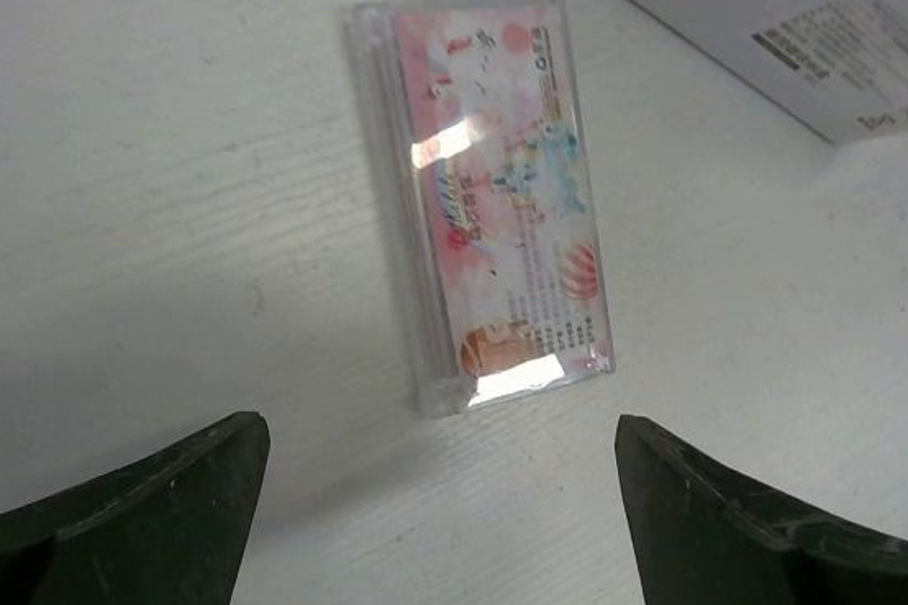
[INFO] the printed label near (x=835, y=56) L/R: right
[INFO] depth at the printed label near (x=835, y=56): 197mm
